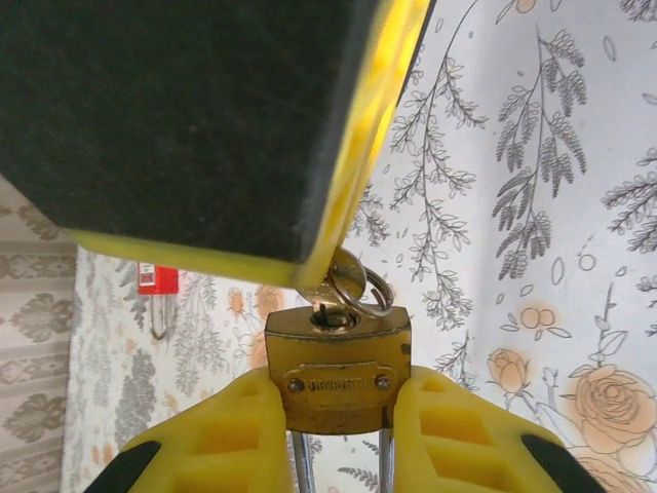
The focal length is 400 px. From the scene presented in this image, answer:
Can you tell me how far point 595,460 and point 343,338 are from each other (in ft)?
0.477

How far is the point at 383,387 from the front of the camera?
80 millimetres

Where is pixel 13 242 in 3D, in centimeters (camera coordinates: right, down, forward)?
(-41.2, -0.6, 51.2)

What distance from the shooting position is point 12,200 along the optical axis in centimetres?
50.7

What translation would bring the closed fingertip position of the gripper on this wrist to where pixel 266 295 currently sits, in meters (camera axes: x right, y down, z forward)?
(-0.048, 0.000, 0.190)

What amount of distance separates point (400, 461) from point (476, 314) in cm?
13.7

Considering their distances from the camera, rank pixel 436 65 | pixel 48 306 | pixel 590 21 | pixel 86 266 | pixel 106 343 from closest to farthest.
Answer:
pixel 590 21, pixel 436 65, pixel 106 343, pixel 86 266, pixel 48 306

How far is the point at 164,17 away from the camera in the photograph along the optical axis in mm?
29

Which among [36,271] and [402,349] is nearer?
[402,349]

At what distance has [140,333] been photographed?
40.8 centimetres

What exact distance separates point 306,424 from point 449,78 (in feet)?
0.594

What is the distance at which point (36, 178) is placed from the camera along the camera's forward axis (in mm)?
47

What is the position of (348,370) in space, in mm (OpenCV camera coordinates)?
(3, 24, 78)

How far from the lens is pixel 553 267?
16.8cm

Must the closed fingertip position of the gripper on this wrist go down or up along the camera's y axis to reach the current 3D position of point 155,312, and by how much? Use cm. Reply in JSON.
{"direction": "down", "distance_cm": 3.0}

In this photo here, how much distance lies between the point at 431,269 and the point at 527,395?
0.231 ft

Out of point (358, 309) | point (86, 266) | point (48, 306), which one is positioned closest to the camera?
point (358, 309)

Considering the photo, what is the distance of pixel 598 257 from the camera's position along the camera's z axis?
0.158 m

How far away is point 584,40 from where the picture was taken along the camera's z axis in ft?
0.534

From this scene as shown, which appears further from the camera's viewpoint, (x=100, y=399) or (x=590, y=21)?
(x=100, y=399)

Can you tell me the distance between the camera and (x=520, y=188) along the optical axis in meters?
0.177

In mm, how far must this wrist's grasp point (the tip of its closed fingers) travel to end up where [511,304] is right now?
116

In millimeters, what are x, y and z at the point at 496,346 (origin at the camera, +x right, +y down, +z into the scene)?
(75, 45, 182)

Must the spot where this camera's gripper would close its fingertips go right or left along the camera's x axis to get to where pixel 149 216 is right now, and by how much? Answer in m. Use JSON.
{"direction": "left", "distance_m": 0.022}

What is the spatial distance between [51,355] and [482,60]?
643 mm

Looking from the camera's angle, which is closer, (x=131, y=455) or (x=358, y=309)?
(x=131, y=455)

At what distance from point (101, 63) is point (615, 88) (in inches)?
7.31
